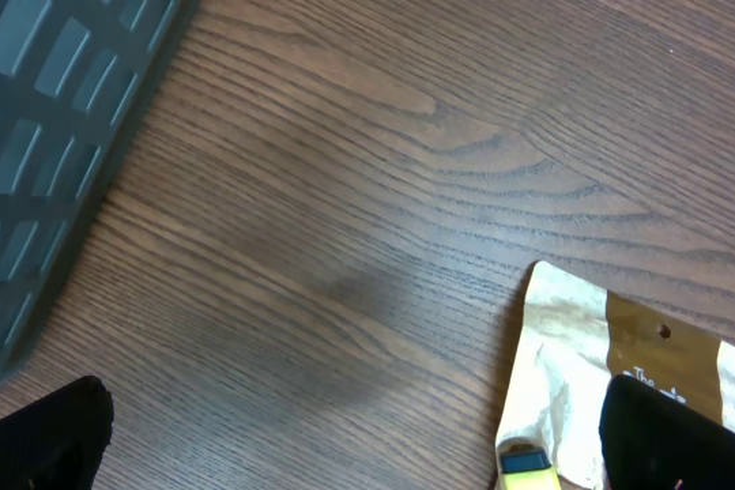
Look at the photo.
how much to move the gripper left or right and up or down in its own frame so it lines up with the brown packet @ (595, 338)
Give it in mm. right: 126mm; down: 67mm
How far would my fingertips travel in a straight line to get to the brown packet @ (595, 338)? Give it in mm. 179mm
